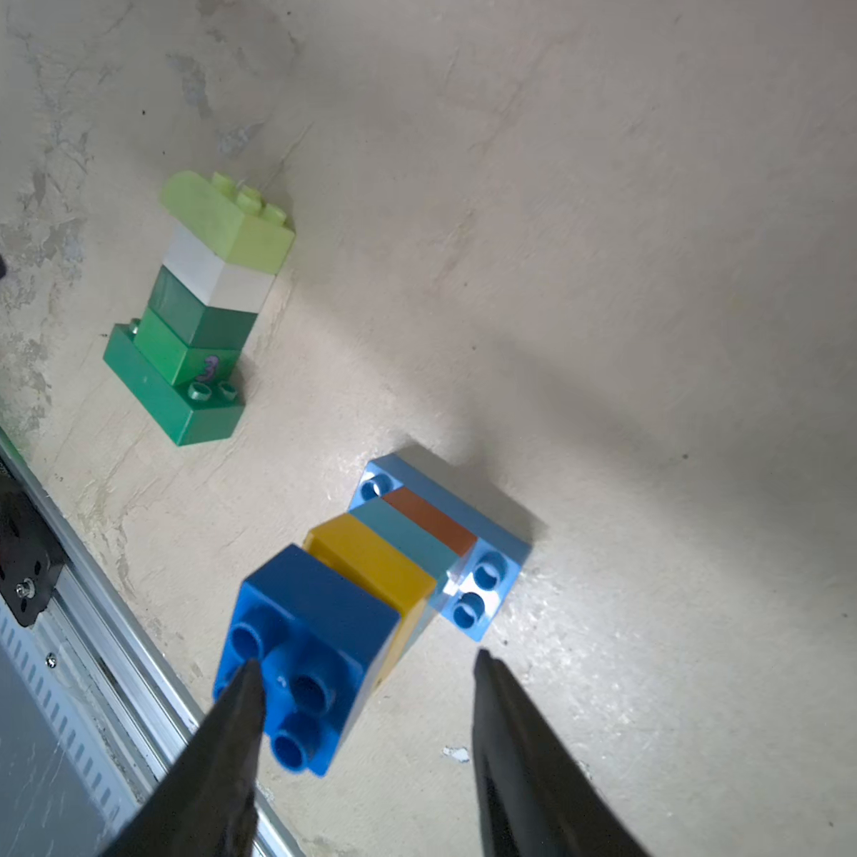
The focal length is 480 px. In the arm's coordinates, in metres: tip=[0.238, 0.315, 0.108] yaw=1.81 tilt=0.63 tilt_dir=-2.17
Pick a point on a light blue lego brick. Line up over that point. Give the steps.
Light blue lego brick: at (480, 590)
Going straight down, the gripper lands at: (373, 699)
Error right in the picture ≈ 0.002 m
Error up in the picture ≈ -0.003 m
Picture right, in the arm's axes = (cos(yaw), sin(yaw)) = (cos(1.81), sin(1.81)) = (-0.237, 0.972)
Picture up, in the arm's axes = (-sin(yaw), cos(yaw)) = (-0.972, -0.237)
Move = error right × picture right + error up × picture up = 0.002 × (-0.237, 0.972) + (-0.003) × (-0.972, -0.237) = (0.002, 0.003) m
Target = tip + move = (0.238, 0.315) + (0.002, 0.003) = (0.240, 0.318) m
Length of the move = √(0.002² + 0.003²) = 0.004 m
Lined up already (within 0.02 m)? 0.004 < 0.02, so yes
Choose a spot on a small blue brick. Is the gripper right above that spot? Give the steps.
Small blue brick: at (308, 623)
Going straight down, the gripper lands at: (373, 699)
Error right in the picture ≈ -0.012 m
Error up in the picture ≈ 0.013 m
Picture right, in the arm's axes = (cos(yaw), sin(yaw)) = (cos(1.81), sin(1.81)) = (-0.237, 0.972)
Picture up, in the arm's axes = (-sin(yaw), cos(yaw)) = (-0.972, -0.237)
Move = error right × picture right + error up × picture up = -0.012 × (-0.237, 0.972) + 0.013 × (-0.972, -0.237) = (-0.010, -0.015) m
Target = tip + move = (0.238, 0.315) + (-0.010, -0.015) = (0.228, 0.300) m
Length of the move = √((-0.010)² + (-0.015)²) = 0.018 m
Lined up (within 0.02 m)? 0.018 < 0.02, so yes
